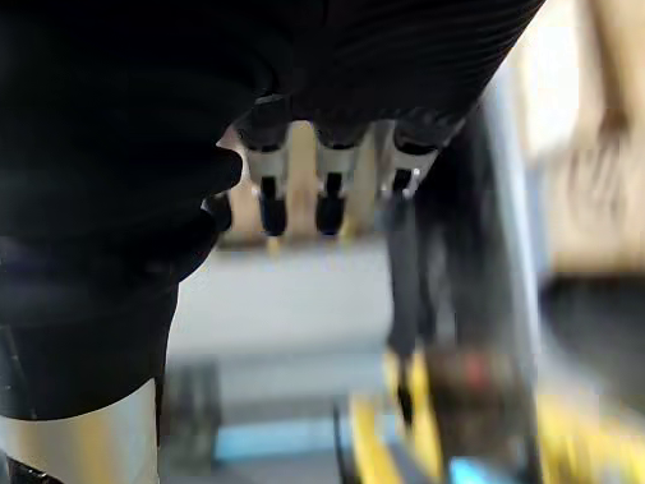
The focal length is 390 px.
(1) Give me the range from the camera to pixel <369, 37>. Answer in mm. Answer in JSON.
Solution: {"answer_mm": 79}
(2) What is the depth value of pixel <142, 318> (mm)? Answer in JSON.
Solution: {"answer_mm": 77}
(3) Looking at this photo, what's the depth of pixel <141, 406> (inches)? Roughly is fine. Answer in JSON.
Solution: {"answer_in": 3}
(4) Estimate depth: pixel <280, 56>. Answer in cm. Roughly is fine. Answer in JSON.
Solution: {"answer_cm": 7}
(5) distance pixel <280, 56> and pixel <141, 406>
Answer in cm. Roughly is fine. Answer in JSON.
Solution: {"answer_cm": 8}
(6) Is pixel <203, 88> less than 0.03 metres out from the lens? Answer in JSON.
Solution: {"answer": false}
